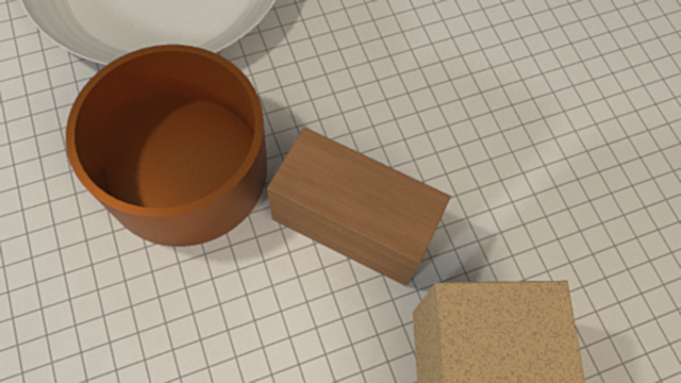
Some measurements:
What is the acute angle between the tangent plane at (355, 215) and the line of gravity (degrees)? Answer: 90
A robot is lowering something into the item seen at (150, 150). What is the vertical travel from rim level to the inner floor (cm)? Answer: 4.8
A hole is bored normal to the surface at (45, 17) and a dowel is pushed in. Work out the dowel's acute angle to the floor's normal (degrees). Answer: 43
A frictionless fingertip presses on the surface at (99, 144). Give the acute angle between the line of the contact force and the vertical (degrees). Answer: 88
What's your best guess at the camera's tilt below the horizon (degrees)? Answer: 67
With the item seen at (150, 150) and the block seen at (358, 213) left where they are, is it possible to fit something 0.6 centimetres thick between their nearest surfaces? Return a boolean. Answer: True
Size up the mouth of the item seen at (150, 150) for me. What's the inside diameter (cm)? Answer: 9.1
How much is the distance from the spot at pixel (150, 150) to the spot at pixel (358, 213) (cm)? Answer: 13.7
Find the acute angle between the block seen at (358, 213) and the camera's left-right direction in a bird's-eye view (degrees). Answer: 27
